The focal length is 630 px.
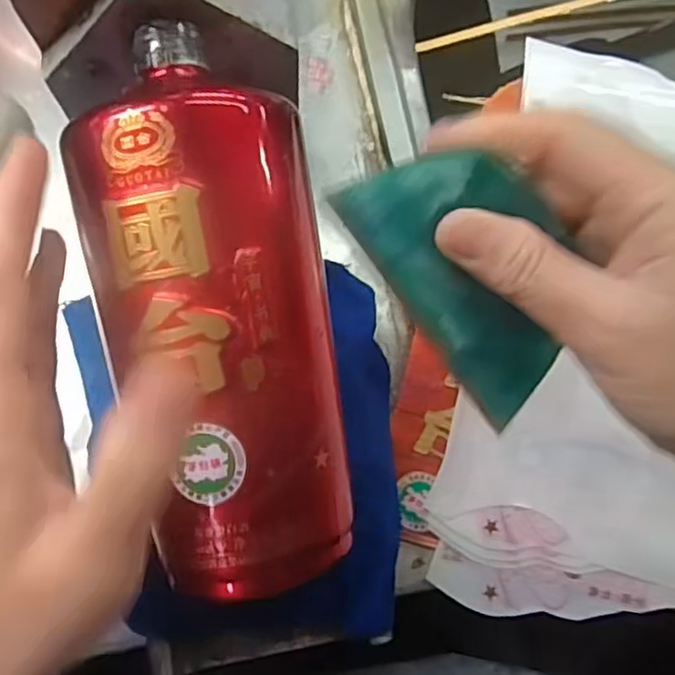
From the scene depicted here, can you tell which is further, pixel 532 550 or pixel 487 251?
pixel 532 550

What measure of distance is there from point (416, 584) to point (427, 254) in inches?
6.85

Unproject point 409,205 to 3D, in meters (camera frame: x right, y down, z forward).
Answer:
(0.023, -0.042, 0.200)

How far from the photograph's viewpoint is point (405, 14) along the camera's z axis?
1.179ft

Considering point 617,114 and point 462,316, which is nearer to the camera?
point 462,316

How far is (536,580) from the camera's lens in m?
0.301

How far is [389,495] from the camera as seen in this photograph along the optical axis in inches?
10.81

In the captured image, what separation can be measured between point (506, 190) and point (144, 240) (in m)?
0.117

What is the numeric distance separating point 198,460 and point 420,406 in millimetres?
137

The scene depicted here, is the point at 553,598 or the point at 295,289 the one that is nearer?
the point at 295,289

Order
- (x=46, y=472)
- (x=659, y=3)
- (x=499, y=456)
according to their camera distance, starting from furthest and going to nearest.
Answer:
(x=659, y=3), (x=499, y=456), (x=46, y=472)

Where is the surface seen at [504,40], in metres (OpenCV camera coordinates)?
(0.110, -0.194, 0.413)

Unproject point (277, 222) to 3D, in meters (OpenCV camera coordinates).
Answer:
(-0.021, -0.040, 0.221)

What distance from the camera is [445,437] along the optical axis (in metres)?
0.308

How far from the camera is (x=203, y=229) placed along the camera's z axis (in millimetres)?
194

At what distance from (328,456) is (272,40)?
0.530ft

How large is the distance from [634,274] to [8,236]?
0.180 meters

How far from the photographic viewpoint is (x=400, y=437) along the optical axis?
0.311m

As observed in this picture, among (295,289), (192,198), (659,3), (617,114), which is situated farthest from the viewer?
(659,3)

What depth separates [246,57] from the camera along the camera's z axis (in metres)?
0.250

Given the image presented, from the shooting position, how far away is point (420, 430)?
31.0cm

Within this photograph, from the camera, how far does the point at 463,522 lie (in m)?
0.302

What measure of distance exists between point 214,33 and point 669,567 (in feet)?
1.032
